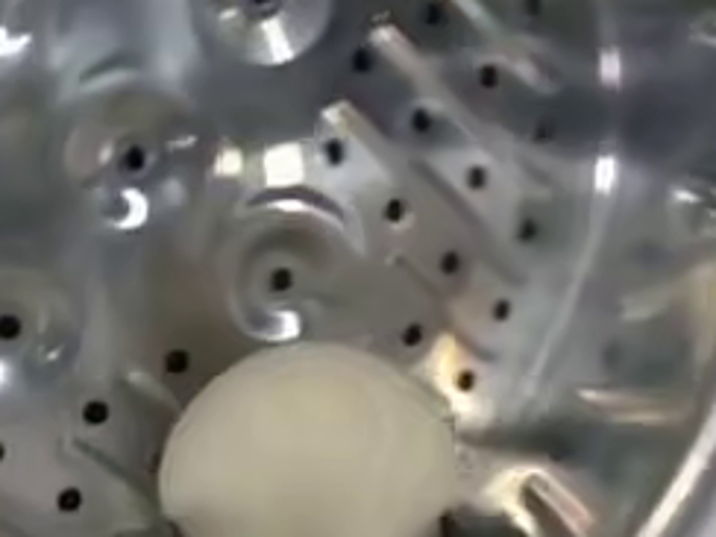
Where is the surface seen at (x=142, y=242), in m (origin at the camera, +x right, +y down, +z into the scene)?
(-0.054, -0.006, 0.236)

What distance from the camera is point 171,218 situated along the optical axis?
0.781 feet

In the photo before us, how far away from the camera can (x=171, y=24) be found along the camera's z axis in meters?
0.233

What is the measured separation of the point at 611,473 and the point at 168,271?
13.5 cm

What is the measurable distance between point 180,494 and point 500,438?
9.6cm

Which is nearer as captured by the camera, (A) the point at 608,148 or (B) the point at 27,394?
(B) the point at 27,394

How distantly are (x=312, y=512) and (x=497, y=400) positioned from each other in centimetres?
7.2

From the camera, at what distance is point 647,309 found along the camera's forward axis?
10.51 inches

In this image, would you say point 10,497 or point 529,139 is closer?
point 10,497

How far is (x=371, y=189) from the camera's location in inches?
10.10

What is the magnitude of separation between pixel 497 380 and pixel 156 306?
100 millimetres

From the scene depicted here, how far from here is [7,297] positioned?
0.223m

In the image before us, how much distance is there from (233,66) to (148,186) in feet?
0.119

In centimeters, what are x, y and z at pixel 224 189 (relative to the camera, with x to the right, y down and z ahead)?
(-3.4, -2.0, 24.2)

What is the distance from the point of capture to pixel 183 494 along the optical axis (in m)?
0.232

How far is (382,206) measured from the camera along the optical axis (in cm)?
25.8

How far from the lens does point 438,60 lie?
26.3 cm

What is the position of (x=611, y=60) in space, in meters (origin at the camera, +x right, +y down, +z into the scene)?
(0.067, -0.055, 0.268)

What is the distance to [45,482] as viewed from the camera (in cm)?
23.8

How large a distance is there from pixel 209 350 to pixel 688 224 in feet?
0.423
